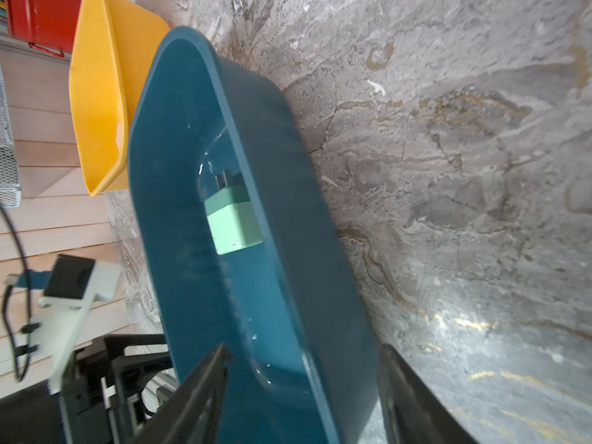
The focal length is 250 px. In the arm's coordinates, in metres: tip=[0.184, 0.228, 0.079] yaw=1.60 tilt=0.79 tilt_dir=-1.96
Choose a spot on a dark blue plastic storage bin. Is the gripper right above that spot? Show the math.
Dark blue plastic storage bin: pixel (269, 298)
Spot straight below the gripper: (312, 356)
Error right in the picture ≈ -0.097 m
Error up in the picture ≈ -0.031 m, ignoring height (the point only appears above the landing spot because of the viewpoint)
Picture right, in the arm's axes = (cos(yaw), sin(yaw)) = (cos(1.60), sin(1.60)) = (-0.029, 1.000)
Picture up, in the arm's axes = (-sin(yaw), cos(yaw)) = (-1.000, -0.029)
Move = error right * picture right + error up * picture up = -0.097 * (-0.029, 1.000) + (-0.031) * (-1.000, -0.029) = (0.034, -0.096) m
Goal = tip + move = (0.184, 0.228) + (0.034, -0.096) = (0.218, 0.132) m
Length of the move = sqrt(0.034^2 + (-0.096)^2) = 0.102 m
Lined up (within 0.02 m)? 0.102 >= 0.02, so no
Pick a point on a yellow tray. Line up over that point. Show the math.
Yellow tray: pixel (121, 33)
Spot straight below the gripper: (312, 356)
Error right in the picture ≈ -0.229 m
Error up in the picture ≈ 0.180 m
Picture right, in the arm's axes = (cos(yaw), sin(yaw)) = (cos(1.60), sin(1.60)) = (-0.029, 1.000)
Picture up, in the arm's axes = (-sin(yaw), cos(yaw)) = (-1.000, -0.029)
Move = error right * picture right + error up * picture up = -0.229 * (-0.029, 1.000) + 0.180 * (-1.000, -0.029) = (-0.173, -0.234) m
Goal = tip + move = (0.184, 0.228) + (-0.173, -0.234) = (0.011, -0.006) m
Length of the move = sqrt((-0.173)^2 + (-0.234)^2) = 0.291 m
Already lined up (within 0.02 m)? 0.291 >= 0.02, so no
